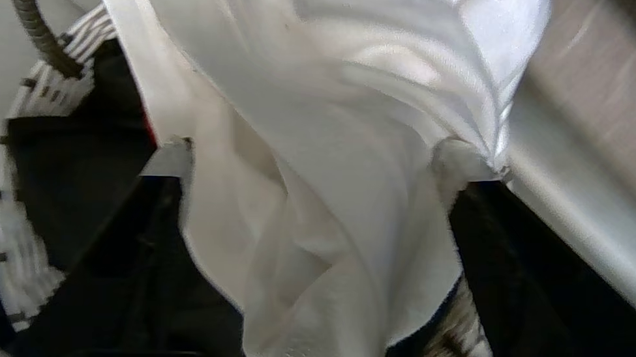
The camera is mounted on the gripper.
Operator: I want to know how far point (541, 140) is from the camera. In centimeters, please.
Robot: Roughly 46.2 cm
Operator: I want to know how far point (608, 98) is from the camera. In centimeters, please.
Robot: Roughly 41.6 cm
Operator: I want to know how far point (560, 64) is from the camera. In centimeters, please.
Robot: Roughly 40.5 cm
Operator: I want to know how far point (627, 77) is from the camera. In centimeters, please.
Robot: Roughly 41.5 cm
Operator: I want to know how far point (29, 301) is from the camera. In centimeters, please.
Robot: Roughly 26.9 cm
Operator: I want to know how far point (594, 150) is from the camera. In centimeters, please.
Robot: Roughly 42.9 cm
